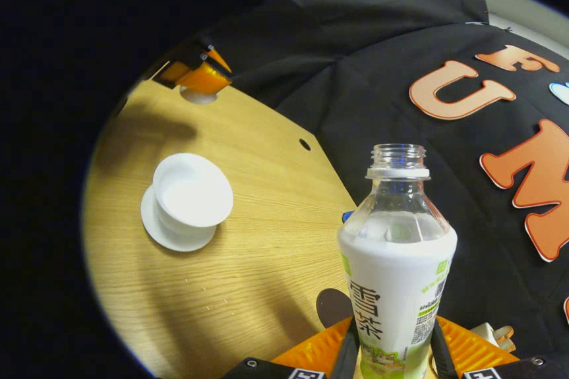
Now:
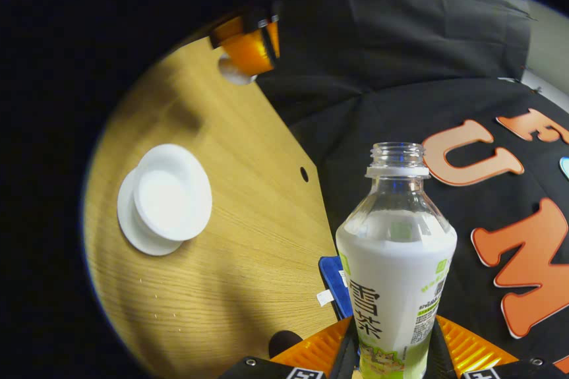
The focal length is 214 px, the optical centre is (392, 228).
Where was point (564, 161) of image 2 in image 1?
[553, 86]
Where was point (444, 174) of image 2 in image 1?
[438, 111]
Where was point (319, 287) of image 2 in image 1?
hidden
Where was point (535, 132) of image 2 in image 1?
[517, 64]
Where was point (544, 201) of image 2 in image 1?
[543, 121]
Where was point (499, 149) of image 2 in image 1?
[486, 82]
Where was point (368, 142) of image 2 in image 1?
[357, 100]
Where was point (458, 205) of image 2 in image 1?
[458, 136]
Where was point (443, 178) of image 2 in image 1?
[438, 114]
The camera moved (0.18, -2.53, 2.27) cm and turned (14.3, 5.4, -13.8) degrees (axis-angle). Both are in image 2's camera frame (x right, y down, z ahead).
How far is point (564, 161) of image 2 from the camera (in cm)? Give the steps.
Match in image 1: (553, 86)
Lens distortion: too large to triangulate
Depth: about 56.8 cm
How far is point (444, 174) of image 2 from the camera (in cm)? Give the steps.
Match in image 1: (438, 111)
Lens distortion: too large to triangulate
Depth: about 60.9 cm
